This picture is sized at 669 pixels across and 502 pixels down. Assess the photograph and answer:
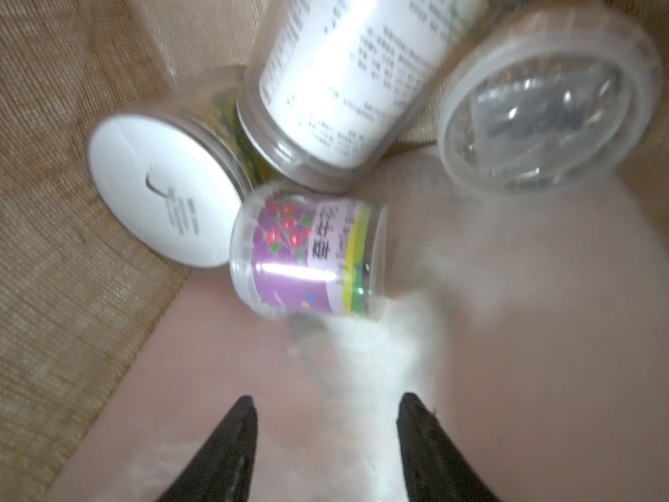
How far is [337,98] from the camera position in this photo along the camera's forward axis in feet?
0.361

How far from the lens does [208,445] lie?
70 mm

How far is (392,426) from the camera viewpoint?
7.20 inches

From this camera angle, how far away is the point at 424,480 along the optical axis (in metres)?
0.075

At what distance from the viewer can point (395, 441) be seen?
0.178m

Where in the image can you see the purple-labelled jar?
[304, 260]

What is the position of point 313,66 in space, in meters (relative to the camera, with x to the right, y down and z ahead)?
(-0.008, -0.064, 0.103)

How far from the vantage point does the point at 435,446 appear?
0.070 metres

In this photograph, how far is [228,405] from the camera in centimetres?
19.1

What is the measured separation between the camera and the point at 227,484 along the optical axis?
7.2cm
